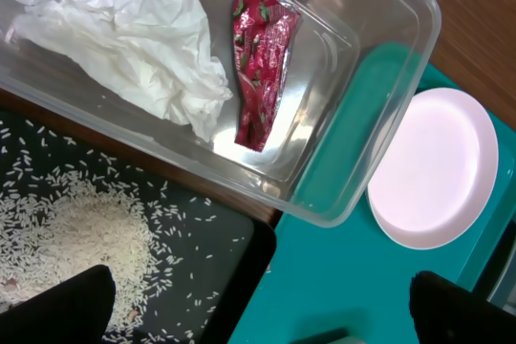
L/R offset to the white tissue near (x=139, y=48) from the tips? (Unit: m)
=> 0.095 m left to line up with the white tissue near (x=139, y=48).
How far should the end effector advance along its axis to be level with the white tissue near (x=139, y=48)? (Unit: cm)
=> 18.0 cm along the approach axis.
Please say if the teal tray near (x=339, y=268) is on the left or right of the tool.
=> Right.
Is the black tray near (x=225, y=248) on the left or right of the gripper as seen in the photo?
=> Pretty sure it's left.
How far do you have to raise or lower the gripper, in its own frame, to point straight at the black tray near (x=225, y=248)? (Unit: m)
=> The up/down move of the end effector in its own frame that lines it up with the black tray near (x=225, y=248) is 0.137 m down.
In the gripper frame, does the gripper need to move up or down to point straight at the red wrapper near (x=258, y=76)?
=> In the tool frame, the vertical direction toward the red wrapper near (x=258, y=76) is up.
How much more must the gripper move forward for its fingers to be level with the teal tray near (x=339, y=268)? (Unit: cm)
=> 20.6 cm or so.
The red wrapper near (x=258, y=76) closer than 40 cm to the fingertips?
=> yes
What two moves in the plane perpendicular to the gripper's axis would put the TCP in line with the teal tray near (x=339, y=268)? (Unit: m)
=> The in-plane displacement from the gripper axis to the teal tray near (x=339, y=268) amounts to 0.088 m right and 0.187 m down.
